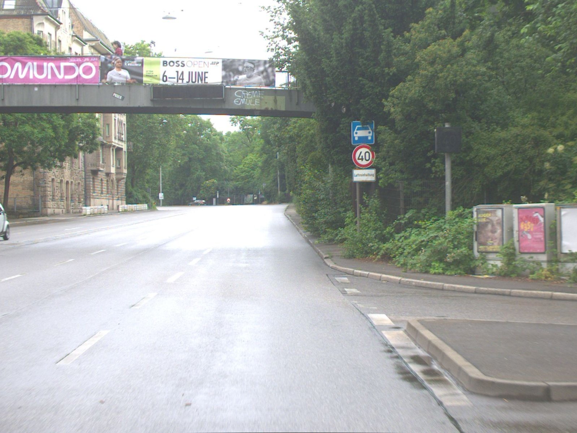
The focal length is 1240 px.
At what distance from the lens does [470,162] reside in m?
29.1

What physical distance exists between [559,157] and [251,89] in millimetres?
17229

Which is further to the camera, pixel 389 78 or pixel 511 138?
pixel 389 78

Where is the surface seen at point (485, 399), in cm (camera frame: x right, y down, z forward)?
(154, 142, 967)

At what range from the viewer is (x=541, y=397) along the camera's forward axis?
9405 mm

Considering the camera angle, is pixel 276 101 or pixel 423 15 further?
pixel 276 101

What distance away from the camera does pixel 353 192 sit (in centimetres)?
3857

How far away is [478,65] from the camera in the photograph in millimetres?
28820

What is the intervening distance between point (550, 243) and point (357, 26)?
959 centimetres

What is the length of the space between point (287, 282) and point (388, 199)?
7392mm

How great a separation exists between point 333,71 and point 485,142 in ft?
16.6

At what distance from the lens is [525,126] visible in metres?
30.6

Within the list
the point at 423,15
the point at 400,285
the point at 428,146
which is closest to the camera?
the point at 400,285

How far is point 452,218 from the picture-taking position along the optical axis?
2921 cm

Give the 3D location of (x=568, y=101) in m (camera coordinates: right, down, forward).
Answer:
(7.14, -2.90, 31.48)

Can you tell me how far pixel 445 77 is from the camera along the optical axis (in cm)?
2814

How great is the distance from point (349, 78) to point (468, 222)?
6118mm

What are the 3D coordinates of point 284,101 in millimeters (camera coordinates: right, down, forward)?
(-131, -3948, 42705)

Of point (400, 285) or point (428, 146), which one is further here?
point (428, 146)

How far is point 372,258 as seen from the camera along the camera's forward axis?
3009cm

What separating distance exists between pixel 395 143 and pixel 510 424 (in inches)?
865

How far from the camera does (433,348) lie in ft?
41.7

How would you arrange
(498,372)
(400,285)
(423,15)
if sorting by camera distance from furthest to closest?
(423,15) > (400,285) > (498,372)
